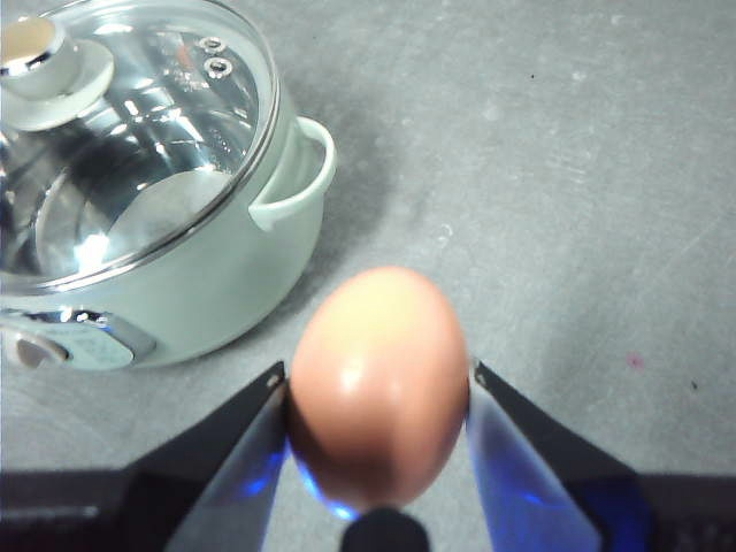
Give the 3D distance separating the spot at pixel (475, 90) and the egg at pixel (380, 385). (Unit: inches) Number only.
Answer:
16.9
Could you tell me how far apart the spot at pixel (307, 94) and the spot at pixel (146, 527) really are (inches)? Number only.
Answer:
19.1
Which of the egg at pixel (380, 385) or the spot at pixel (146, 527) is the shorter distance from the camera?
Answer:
spot at pixel (146, 527)
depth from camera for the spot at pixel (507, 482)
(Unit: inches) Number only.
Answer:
3.9
